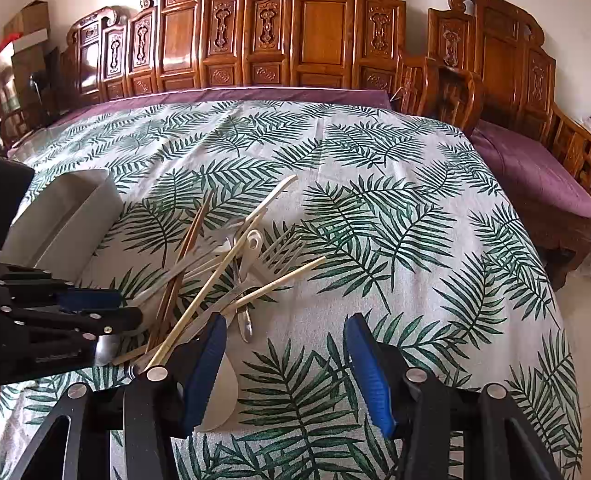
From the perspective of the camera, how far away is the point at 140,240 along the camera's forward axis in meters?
0.27

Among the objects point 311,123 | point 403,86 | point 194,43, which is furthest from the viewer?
point 194,43

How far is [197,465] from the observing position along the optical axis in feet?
0.42

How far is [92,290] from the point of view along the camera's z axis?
0.18 m

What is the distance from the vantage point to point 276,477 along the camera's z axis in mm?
127

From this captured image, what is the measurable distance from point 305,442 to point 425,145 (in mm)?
478

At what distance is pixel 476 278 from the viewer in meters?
0.24

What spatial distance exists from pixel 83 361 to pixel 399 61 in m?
1.29

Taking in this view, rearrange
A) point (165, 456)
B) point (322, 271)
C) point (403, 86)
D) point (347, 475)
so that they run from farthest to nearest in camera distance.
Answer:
point (403, 86), point (322, 271), point (347, 475), point (165, 456)

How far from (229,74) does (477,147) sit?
1075 mm

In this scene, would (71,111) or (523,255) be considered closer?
(523,255)

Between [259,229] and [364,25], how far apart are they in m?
1.15

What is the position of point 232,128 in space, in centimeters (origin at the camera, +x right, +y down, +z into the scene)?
(-11.4, -20.4, 47.7)

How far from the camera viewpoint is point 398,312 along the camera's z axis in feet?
0.70

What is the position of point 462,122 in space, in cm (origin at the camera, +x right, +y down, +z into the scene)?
(44.3, -31.3, 61.1)

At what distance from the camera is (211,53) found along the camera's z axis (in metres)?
1.08

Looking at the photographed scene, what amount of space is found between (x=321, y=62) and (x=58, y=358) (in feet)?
4.18

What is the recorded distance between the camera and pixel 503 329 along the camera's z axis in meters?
0.20

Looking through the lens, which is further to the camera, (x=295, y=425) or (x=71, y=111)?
(x=71, y=111)

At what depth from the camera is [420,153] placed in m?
0.42

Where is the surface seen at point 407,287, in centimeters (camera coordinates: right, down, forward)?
(9.8, 4.1, 23.3)

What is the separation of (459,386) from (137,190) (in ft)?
1.38

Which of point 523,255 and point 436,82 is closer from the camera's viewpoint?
point 523,255
